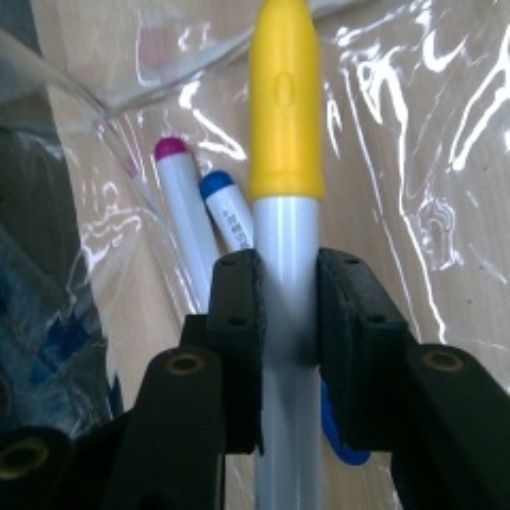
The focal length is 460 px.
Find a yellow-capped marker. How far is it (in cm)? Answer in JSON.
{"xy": [285, 160], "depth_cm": 11.0}
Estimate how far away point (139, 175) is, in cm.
20.9
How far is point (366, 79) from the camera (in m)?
0.20
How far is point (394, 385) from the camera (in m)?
0.08
